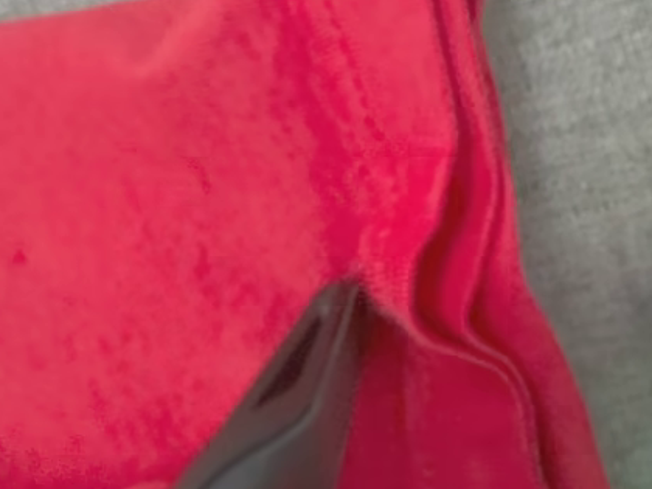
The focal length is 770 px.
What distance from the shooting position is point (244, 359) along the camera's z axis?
110 mm

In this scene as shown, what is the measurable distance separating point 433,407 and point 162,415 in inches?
1.57

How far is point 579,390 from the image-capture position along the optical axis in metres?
0.09

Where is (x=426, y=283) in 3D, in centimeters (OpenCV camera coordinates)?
(1.2, 0.5, 9.5)

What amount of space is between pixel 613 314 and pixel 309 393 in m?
0.04

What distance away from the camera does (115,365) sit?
4.62 inches

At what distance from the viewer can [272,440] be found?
8.0cm

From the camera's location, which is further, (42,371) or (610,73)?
(42,371)

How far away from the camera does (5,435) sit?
12.6 cm

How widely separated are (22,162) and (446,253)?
63mm

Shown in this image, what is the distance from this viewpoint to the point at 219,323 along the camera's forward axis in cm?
11.1

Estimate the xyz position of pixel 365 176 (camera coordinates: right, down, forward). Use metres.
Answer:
(0.005, -0.009, 0.099)

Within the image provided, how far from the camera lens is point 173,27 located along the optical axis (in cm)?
10.8

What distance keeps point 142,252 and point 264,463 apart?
1.77 inches

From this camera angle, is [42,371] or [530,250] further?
[42,371]

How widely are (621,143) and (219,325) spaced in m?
0.06

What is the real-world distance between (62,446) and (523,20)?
90 mm

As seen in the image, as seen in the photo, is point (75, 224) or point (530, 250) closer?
point (530, 250)

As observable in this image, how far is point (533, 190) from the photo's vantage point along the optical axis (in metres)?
0.09

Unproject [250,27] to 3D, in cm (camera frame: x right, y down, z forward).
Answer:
(-0.9, -2.7, 9.9)

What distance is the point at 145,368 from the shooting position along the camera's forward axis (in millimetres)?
116
